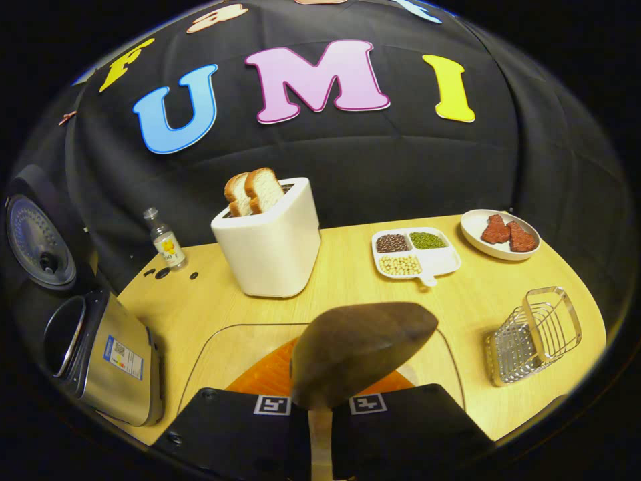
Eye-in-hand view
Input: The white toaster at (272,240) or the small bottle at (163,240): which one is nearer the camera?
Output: The white toaster
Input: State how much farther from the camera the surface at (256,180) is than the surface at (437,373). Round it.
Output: 11 cm
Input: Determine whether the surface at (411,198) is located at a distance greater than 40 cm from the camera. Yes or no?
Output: Yes
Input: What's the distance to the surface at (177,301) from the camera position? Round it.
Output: 37 cm
